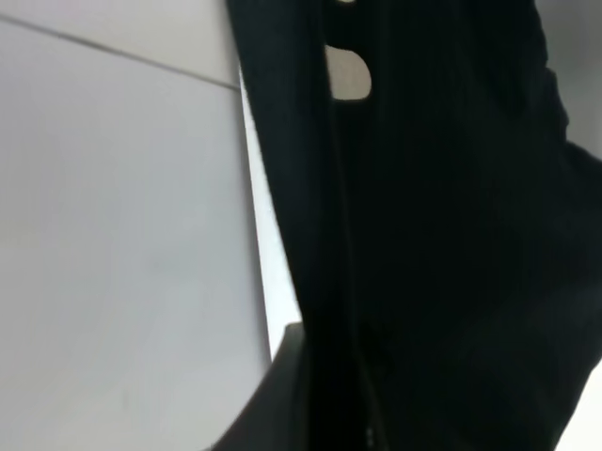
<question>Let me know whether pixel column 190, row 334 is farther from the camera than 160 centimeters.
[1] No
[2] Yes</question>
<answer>1</answer>
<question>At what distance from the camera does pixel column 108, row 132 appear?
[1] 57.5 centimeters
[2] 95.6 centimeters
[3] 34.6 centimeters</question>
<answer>1</answer>
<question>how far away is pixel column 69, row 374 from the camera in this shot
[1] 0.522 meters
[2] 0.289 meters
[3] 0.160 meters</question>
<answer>1</answer>
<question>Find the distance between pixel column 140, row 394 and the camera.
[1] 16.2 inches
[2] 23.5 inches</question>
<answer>2</answer>
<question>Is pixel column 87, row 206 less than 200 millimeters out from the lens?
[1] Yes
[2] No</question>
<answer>2</answer>
